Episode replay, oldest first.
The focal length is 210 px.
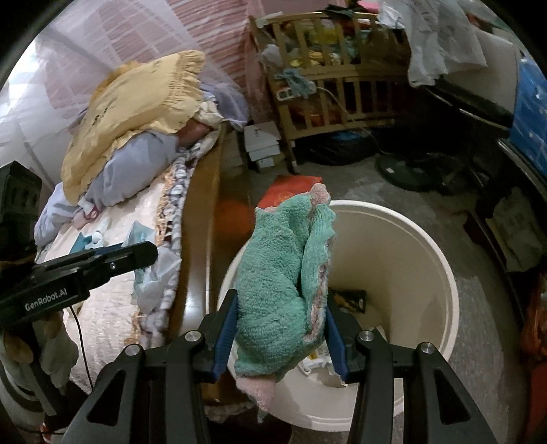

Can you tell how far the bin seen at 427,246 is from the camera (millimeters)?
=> Around 202 mm.
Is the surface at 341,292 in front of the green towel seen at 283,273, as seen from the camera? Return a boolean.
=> False
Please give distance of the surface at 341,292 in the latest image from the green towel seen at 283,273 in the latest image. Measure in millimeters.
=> Around 349 mm.
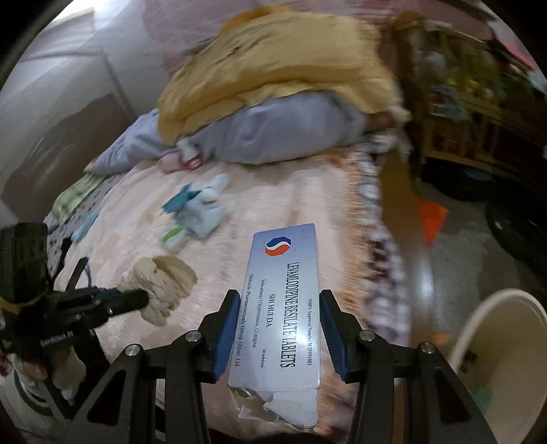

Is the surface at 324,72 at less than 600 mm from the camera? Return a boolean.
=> True
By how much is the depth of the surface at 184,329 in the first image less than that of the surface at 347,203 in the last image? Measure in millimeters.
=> 73 mm.
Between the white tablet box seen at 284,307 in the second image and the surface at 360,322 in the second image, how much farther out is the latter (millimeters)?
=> Around 84 mm.
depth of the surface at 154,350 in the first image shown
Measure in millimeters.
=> Around 69 mm.
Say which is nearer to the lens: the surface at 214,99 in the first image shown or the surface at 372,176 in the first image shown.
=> The surface at 214,99 in the first image shown.
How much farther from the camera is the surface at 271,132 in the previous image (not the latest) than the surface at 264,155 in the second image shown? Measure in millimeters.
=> 696 mm.
